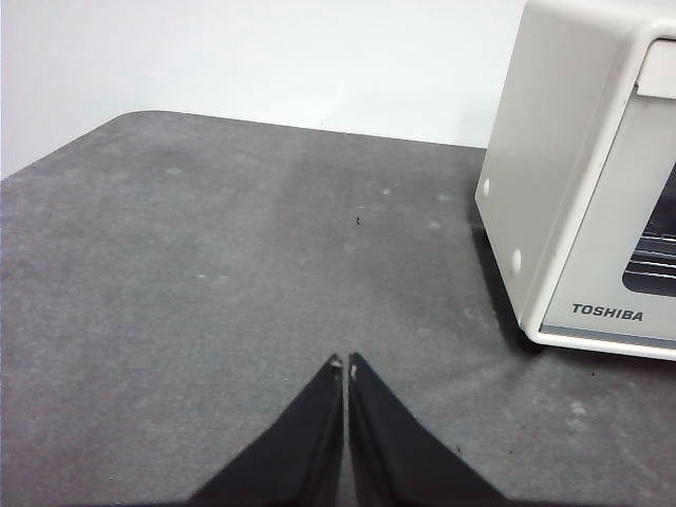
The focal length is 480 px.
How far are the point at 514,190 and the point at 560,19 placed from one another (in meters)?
0.111

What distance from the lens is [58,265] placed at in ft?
1.198

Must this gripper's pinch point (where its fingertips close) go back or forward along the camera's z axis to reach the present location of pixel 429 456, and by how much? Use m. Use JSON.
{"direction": "back", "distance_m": 0.048}

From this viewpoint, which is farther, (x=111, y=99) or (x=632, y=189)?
(x=111, y=99)

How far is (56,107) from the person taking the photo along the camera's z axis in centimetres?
71.5

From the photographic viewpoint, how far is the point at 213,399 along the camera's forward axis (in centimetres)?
26.8

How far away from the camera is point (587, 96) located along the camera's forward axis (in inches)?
9.44

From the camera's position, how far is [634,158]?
233 millimetres

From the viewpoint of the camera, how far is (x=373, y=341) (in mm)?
322

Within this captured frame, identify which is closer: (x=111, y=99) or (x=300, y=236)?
(x=300, y=236)

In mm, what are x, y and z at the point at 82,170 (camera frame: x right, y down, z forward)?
(-282, -89, 516)

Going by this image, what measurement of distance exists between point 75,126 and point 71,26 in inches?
5.57

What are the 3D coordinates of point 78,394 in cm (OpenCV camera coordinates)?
(-14.6, 7.7, 26.4)

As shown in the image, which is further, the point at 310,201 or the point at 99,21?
the point at 99,21

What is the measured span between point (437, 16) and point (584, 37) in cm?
42.2

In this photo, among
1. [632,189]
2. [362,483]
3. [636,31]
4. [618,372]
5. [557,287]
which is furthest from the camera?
[618,372]

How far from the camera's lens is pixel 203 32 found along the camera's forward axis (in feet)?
2.136

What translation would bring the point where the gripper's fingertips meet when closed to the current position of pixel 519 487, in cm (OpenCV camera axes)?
(8.4, 8.6, 11.5)

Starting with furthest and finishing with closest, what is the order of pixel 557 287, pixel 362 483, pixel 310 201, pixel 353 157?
pixel 353 157, pixel 310 201, pixel 557 287, pixel 362 483

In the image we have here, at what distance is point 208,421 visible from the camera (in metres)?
0.255

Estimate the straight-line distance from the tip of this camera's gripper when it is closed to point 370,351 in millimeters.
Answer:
194

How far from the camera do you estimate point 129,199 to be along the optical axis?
46.9 cm

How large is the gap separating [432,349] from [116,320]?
0.210 metres

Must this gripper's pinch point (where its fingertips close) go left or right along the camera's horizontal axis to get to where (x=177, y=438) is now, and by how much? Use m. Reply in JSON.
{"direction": "left", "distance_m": 0.087}

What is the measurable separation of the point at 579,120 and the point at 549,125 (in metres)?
0.042

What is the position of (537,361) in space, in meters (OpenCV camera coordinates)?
(0.126, 0.071, 0.319)

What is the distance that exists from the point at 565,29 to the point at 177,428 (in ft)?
1.013
